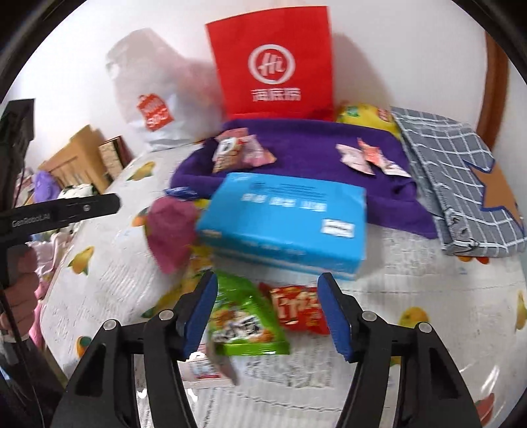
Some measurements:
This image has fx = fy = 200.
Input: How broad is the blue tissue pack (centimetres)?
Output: Around 9.2 cm.
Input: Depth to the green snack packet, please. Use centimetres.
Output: Around 13.6 cm.
